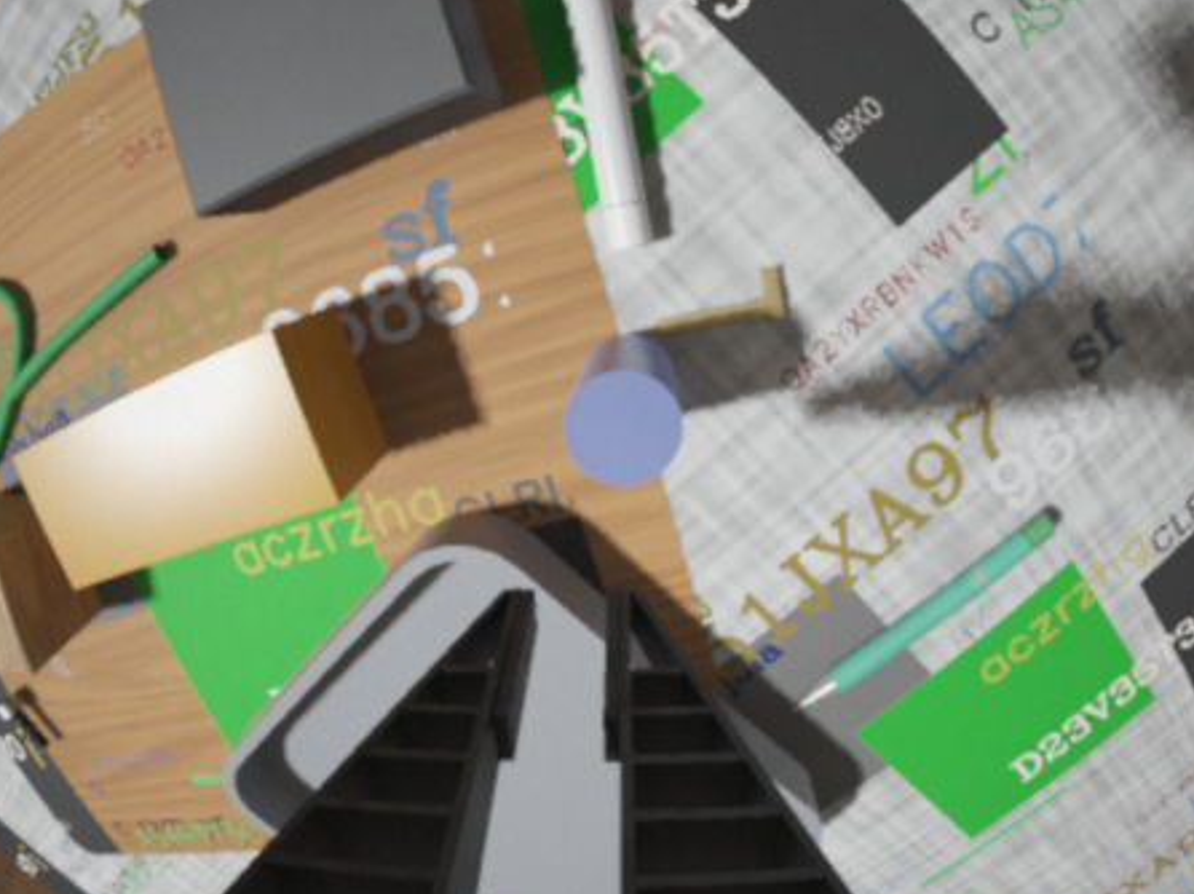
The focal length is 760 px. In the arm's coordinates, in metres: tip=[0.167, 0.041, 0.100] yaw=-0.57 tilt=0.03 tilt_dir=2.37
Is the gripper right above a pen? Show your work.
Pen: pixel (932, 608)
Where the gripper would land: (599, 458)
Gap right in the image ≈ 0.103 m
Gap up in the image ≈ -0.047 m
Image right, in the arm's axes = (cos(yaw), sin(yaw)) = (cos(-0.57), sin(-0.57)) = (0.842, -0.540)
Image up, in the arm's axes = (-sin(yaw), cos(yaw)) = (0.540, 0.842)
Move = gap right · image right + gap up · image up = 0.103 · (0.842, -0.540) + (-0.047) · (0.540, 0.842) = (0.061, -0.095) m
Goal = tip + move = (0.167, 0.041) + (0.061, -0.095) = (0.228, -0.054) m
Length of the move = √(0.061² + (-0.095)²) = 0.113 m
Lined up (within 0.02 m)? 0.113 ≥ 0.02, so no
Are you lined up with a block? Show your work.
Block: pixel (207, 451)
Where the gripper would land: (599, 458)
Gap right in the image ≈ -0.099 m
Gap up in the image ≈ 0.017 m
Image right, in the arm's axes = (cos(yaw), sin(yaw)) = (cos(-0.57), sin(-0.57)) = (0.842, -0.540)
Image up, in the arm's axes = (-sin(yaw), cos(yaw)) = (0.540, 0.842)
Move = gap right · image right + gap up · image up = -0.099 · (0.842, -0.540) + 0.017 · (0.540, 0.842) = (-0.074, 0.068) m
Goal = tip + move = (0.167, 0.041) + (-0.074, 0.068) = (0.093, 0.109) m
Length of the move = √((-0.074)² + 0.068²) = 0.100 m
Lined up (within 0.02 m)? 0.100 ≥ 0.02, so no
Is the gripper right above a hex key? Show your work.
Hex key: pixel (732, 314)
Where the gripper would land: (599, 458)
Gap right in the image ≈ 0.036 m
Gap up in the image ≈ 0.042 m
Image right, in the arm's axes = (cos(yaw), sin(yaw)) = (cos(-0.57), sin(-0.57)) = (0.842, -0.540)
Image up, in the arm's axes = (-sin(yaw), cos(yaw)) = (0.540, 0.842)
Move = gap right · image right + gap up · image up = 0.036 · (0.842, -0.540) + 0.042 · (0.540, 0.842) = (0.053, 0.016) m
Goal = tip + move = (0.167, 0.041) + (0.053, 0.016) = (0.220, 0.057) m
Length of the move = √(0.053² + 0.016²) = 0.055 m
Lined up (within 0.02 m)? 0.055 ≥ 0.02, so no
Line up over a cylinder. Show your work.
Cylinder: pixel (625, 413)
Where the gripper would land: (599, 458)
Gap right in the image ≈ 0.008 m
Gap up in the image ≈ 0.026 m
Image right, in the arm's axes = (cos(yaw), sin(yaw)) = (cos(-0.57), sin(-0.57)) = (0.842, -0.540)
Image up, in the arm's axes = (-sin(yaw), cos(yaw)) = (0.540, 0.842)
Move = gap right · image right + gap up · image up = 0.008 · (0.842, -0.540) + 0.026 · (0.540, 0.842) = (0.021, 0.018) m
Goal = tip + move = (0.167, 0.041) + (0.021, 0.018) = (0.188, 0.059) m
Length of the move = √(0.021² + 0.018²) = 0.028 m
Already lined up (within 0.02 m)? 0.028 ≥ 0.02, so no
